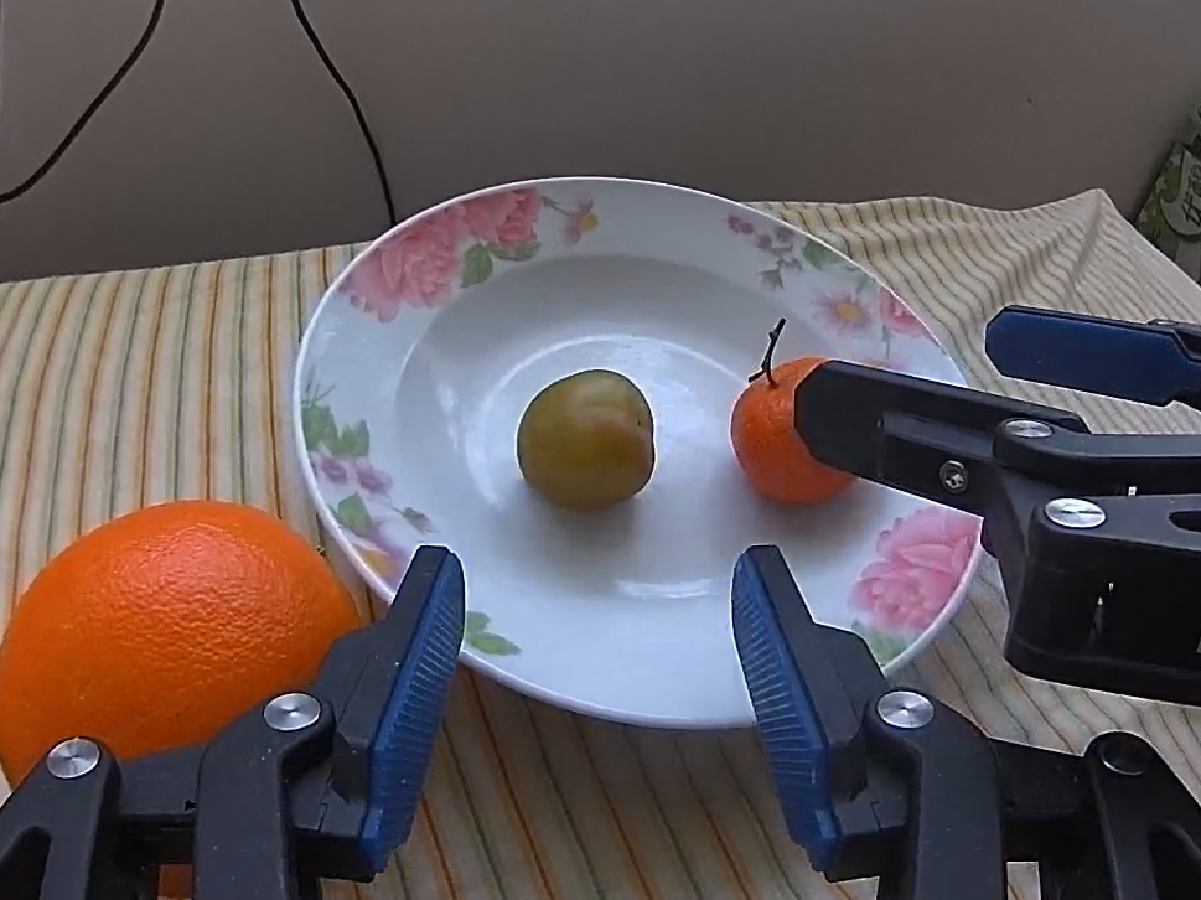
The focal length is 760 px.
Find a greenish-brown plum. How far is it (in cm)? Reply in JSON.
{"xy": [586, 438], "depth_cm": 17.2}
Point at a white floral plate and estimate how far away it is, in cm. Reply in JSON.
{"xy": [414, 352], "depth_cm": 19.8}
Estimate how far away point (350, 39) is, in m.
0.341
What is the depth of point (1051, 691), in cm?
16.5
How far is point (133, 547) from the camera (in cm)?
10.4
